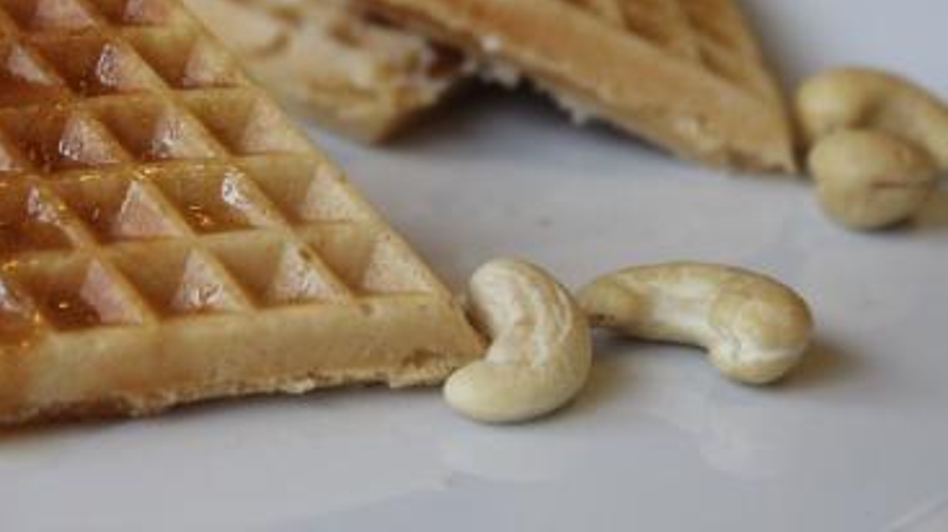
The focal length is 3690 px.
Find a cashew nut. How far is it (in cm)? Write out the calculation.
Position in the image: (706, 316)
Opposite edges: (582, 290), (809, 337)
Size in pixels = sqrt((809 - 582)**2 + (337 - 290)**2) = 232 px
True size ~ 3.0 cm
Depth = focal length * true size / size in pixels = 3690 * 3.0 / 232 = 47.7 cm
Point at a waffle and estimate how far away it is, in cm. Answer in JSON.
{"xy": [45, 210], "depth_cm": 47.4}
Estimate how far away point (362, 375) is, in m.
0.466
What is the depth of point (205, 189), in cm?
48.6
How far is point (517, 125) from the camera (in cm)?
55.3
